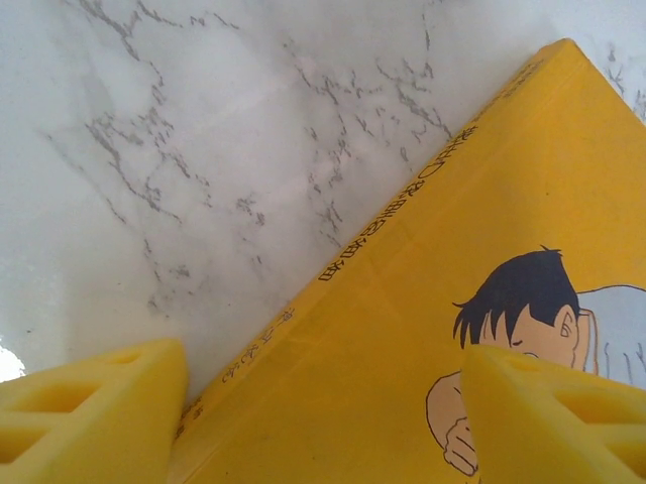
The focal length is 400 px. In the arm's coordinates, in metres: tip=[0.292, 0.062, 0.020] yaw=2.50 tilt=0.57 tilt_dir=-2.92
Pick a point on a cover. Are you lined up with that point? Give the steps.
Cover: pixel (404, 323)
Spot straight below the gripper: (327, 388)
Error right in the picture ≈ 0.015 m
Error up in the picture ≈ 0.016 m
Picture right, in the arm's axes = (cos(yaw), sin(yaw)) = (cos(2.50), sin(2.50)) = (-0.801, 0.598)
Picture up, in the arm's axes = (-sin(yaw), cos(yaw)) = (-0.598, -0.801)
Move = error right × picture right + error up × picture up = 0.015 × (-0.801, 0.598) + 0.016 × (-0.598, -0.801) = (-0.022, -0.004) m
Goal = tip + move = (0.292, 0.062) + (-0.022, -0.004) = (0.270, 0.058) m
Length of the move = √((-0.022)² + (-0.004)²) = 0.022 m
Lined up (within 0.02 m)? 0.022 ≥ 0.02, so no
